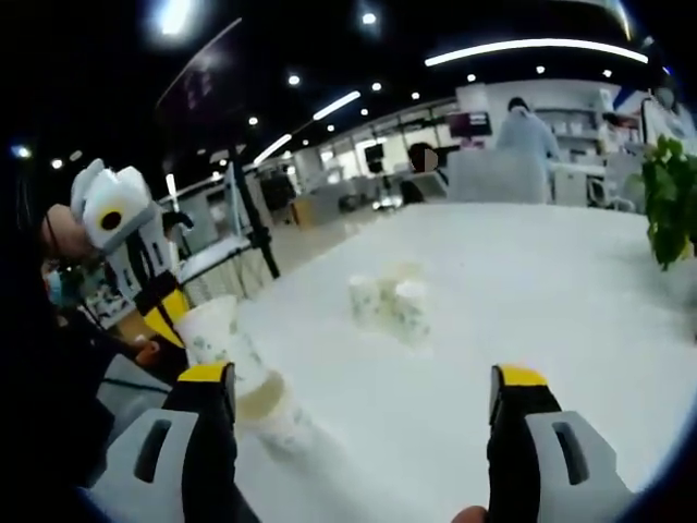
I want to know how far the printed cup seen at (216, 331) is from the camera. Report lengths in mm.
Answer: 155mm
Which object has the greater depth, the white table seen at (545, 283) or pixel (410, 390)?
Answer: the white table seen at (545, 283)
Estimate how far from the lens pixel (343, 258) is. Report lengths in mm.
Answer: 732mm
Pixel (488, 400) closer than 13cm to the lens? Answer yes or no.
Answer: no
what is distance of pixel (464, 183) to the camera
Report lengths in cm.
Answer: 100.5cm
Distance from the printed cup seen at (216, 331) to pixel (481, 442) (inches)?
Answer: 10.6in
